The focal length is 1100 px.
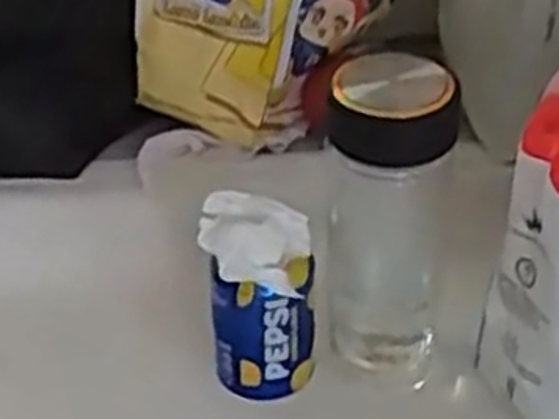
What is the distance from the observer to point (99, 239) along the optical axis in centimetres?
79.1

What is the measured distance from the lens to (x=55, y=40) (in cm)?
84.1

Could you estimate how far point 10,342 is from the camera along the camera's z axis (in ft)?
2.501

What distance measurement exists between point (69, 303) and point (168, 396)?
109 mm

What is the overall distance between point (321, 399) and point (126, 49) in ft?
1.023

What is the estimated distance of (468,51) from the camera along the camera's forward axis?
80.0 centimetres

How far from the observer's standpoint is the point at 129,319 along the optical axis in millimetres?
764

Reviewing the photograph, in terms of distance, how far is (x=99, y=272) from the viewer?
2.561ft

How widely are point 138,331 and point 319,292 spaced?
0.135 m

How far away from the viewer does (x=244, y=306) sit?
2.205ft

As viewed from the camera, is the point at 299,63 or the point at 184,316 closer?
the point at 184,316

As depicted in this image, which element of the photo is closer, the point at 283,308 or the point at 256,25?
the point at 283,308

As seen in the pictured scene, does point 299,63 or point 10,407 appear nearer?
point 10,407

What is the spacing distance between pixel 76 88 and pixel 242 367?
0.882 feet

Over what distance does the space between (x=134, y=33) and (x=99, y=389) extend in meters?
0.276

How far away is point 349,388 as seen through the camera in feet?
2.363

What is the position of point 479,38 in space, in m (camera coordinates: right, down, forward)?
(0.145, -0.124, 0.794)

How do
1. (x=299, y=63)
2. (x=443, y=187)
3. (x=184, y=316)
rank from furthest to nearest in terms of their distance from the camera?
1. (x=443, y=187)
2. (x=299, y=63)
3. (x=184, y=316)

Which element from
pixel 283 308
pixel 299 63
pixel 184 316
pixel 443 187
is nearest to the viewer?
pixel 283 308

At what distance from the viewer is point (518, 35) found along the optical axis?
78.3cm

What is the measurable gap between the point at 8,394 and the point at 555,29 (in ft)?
1.477

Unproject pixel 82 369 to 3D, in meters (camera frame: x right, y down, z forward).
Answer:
(-0.130, 0.106, 0.738)

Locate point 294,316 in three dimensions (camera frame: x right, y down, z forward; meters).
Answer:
(0.009, 0.065, 0.673)
